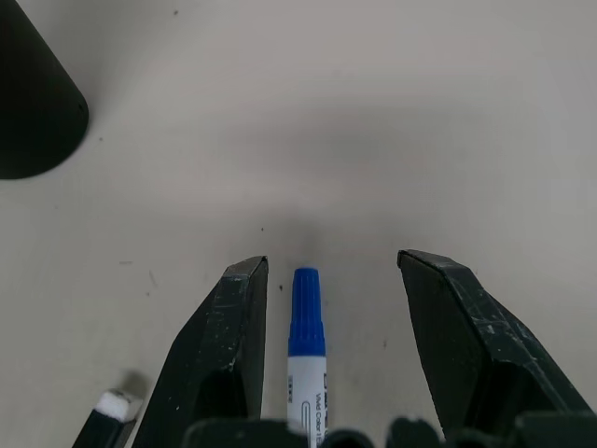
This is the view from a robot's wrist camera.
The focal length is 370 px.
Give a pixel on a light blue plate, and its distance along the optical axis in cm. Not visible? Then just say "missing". missing
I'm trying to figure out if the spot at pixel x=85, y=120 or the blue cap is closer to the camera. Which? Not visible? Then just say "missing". The blue cap.
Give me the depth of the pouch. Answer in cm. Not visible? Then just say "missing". missing
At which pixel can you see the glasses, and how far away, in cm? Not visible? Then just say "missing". missing
